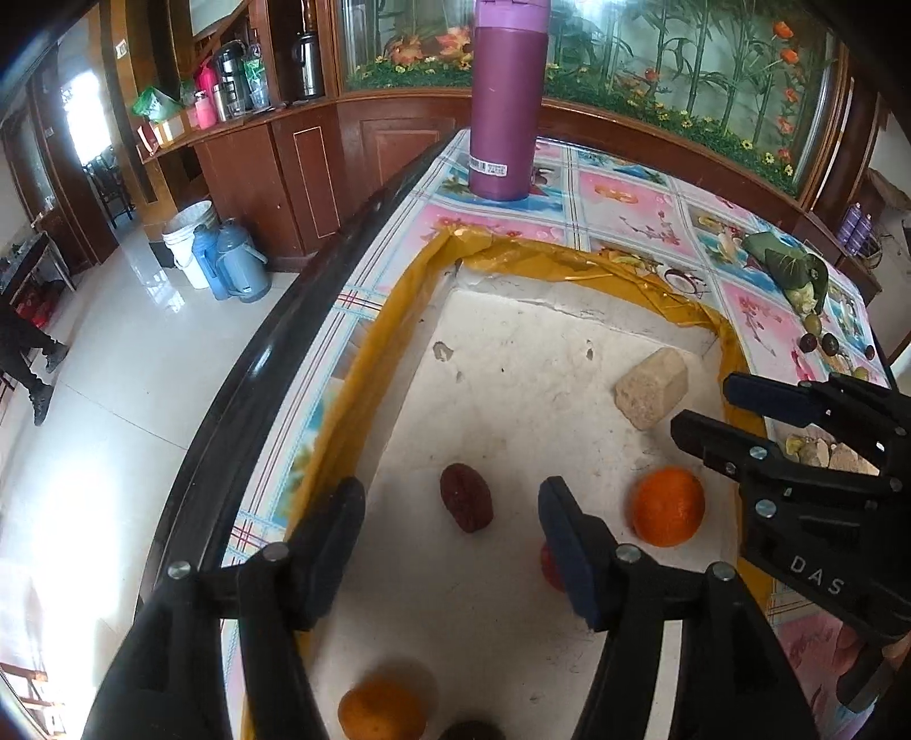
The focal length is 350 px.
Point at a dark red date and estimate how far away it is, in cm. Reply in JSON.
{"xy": [464, 496], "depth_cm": 13.5}
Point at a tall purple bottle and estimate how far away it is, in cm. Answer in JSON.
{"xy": [505, 97], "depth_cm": 21.2}
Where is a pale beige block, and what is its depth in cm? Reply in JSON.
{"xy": [651, 387], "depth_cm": 14.8}
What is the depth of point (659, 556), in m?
0.130
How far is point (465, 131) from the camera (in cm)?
39.4
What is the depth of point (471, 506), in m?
0.134
